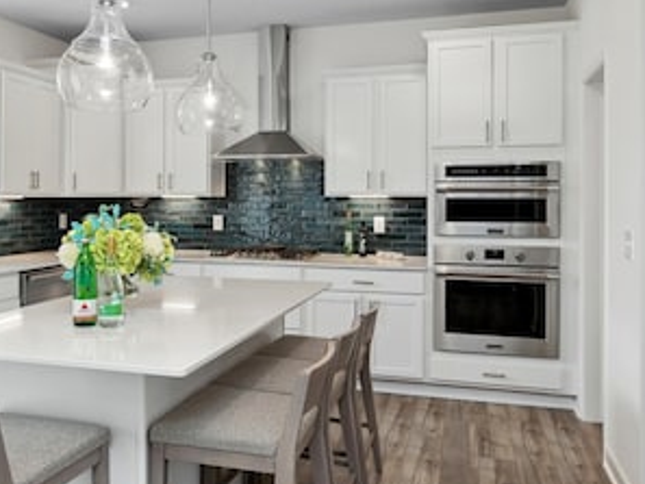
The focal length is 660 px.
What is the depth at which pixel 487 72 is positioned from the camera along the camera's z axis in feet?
14.6

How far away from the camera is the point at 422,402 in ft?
14.8

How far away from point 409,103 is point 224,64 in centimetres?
166

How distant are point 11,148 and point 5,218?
73 cm

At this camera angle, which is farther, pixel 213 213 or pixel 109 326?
pixel 213 213

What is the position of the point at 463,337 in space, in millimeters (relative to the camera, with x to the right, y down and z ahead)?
(916, 623, 4498)

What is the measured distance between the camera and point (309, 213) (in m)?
5.36

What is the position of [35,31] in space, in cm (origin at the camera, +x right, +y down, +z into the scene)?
(-234, -172, 514)

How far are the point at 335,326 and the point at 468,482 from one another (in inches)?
64.2

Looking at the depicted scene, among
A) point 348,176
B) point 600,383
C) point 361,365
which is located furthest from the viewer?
point 348,176

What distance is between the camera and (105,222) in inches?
90.3

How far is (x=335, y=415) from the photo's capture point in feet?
11.6

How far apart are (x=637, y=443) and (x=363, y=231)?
274 centimetres

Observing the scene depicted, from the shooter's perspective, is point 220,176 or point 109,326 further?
point 220,176

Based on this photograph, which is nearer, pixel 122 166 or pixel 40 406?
pixel 40 406

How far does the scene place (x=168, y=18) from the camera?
495cm

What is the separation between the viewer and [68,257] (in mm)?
2218

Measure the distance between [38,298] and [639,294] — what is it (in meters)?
3.57

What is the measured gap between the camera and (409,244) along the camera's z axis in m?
5.15

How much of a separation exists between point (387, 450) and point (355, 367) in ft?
3.34

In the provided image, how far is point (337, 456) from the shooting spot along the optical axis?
3.15 m

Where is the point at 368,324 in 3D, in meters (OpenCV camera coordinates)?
(0.18, 0.35, 2.85)

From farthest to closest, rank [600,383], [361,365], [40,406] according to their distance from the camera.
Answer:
[600,383]
[361,365]
[40,406]
